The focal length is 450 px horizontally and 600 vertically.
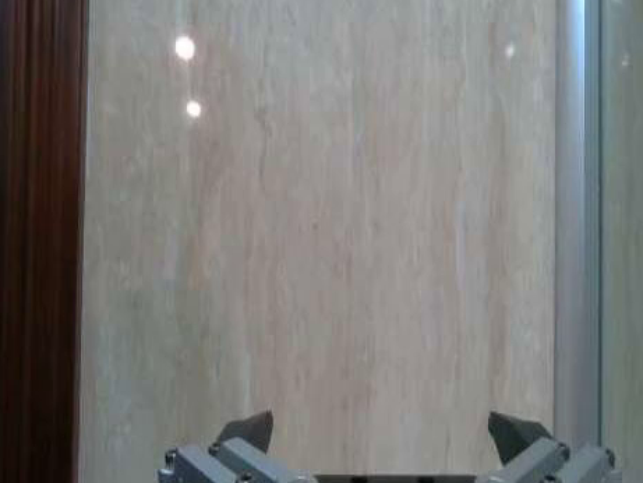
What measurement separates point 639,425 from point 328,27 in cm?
52.5

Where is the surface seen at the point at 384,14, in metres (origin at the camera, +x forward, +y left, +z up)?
(0.487, -0.068, 0.181)

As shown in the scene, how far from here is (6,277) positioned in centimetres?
37.1

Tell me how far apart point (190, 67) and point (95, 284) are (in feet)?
0.55

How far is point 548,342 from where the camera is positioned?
20.28 inches

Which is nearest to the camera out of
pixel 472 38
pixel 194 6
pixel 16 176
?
pixel 16 176

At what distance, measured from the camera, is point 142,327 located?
0.41 m

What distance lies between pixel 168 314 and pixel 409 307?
239 mm

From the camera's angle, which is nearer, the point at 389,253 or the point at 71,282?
the point at 71,282

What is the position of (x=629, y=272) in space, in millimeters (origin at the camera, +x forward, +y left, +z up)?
(539, -393, -29)

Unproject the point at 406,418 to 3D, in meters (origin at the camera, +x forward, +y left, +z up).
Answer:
(0.465, -0.091, -0.141)

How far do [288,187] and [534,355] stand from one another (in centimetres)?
32.4

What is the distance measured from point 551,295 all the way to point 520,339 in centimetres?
5.9

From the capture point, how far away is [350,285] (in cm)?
45.9

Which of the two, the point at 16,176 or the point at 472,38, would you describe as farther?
the point at 472,38

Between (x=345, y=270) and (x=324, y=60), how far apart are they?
161 millimetres

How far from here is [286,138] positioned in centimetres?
45.2

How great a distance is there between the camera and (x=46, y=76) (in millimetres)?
388

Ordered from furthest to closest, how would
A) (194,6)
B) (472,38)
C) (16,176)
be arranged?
1. (472,38)
2. (194,6)
3. (16,176)

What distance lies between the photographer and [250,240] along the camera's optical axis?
0.44 m

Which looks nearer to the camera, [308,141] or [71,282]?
[71,282]

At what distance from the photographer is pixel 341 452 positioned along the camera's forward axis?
0.45m

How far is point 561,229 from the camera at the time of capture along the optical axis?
1.695 feet
